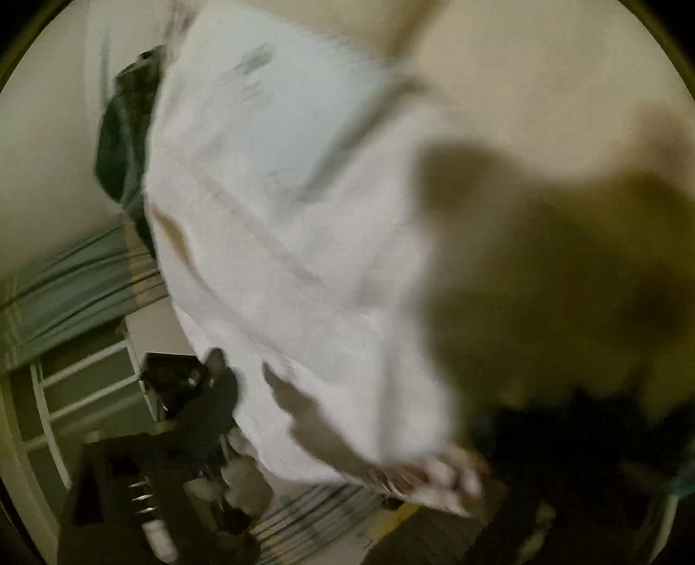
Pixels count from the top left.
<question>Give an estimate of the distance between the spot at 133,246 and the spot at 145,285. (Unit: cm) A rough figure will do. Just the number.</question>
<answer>39</answer>
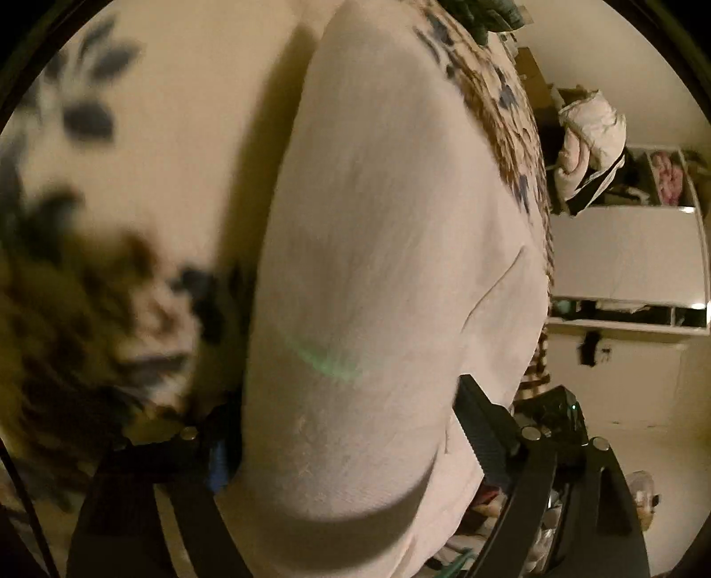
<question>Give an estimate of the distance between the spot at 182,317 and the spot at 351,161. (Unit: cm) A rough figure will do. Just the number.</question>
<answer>7</answer>
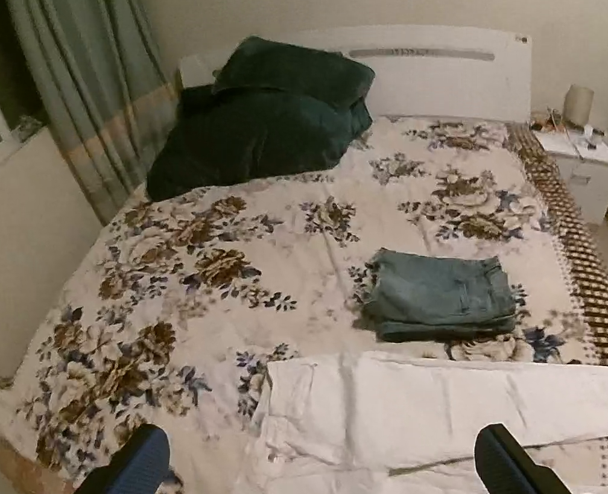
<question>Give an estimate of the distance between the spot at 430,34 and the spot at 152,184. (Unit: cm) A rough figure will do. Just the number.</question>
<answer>140</answer>
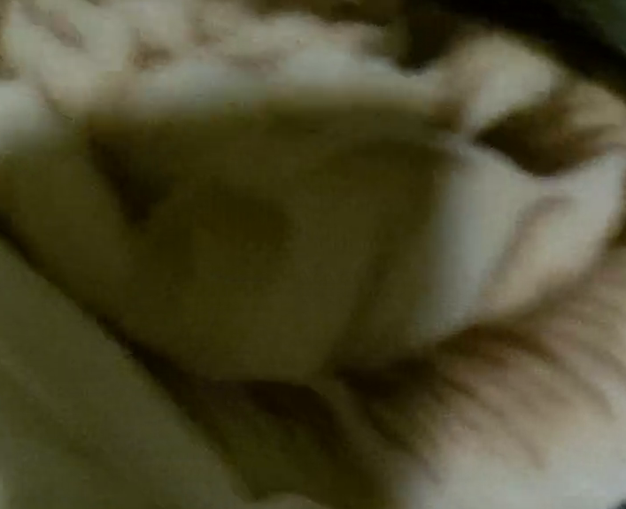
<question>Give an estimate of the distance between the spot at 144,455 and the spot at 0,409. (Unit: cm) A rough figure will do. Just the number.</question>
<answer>3</answer>
